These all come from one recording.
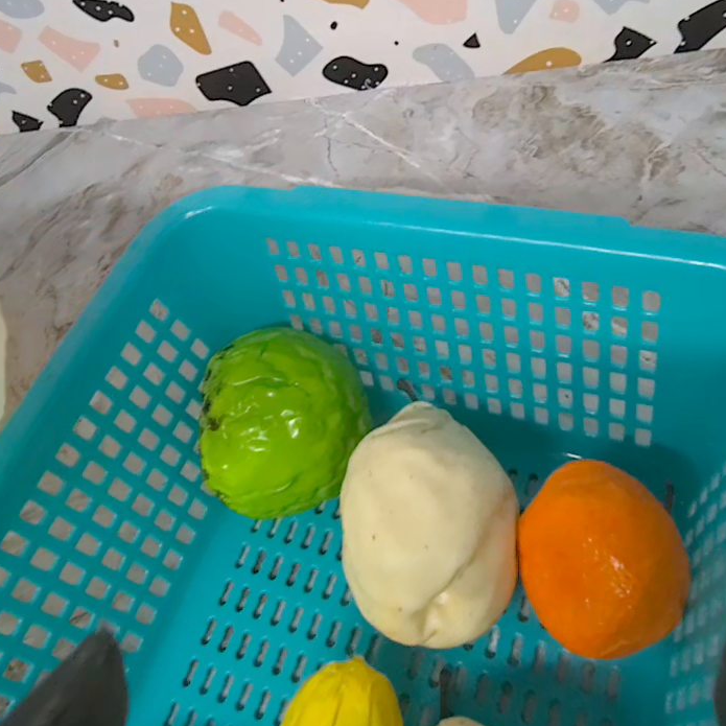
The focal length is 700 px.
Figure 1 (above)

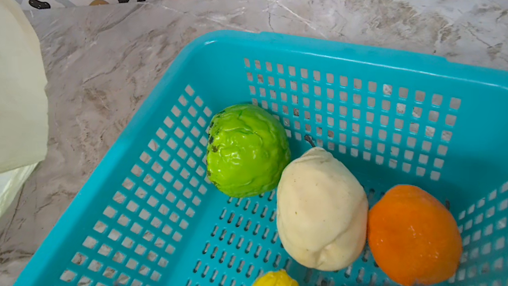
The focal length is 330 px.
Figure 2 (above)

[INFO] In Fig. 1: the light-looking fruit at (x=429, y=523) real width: 6.1cm.
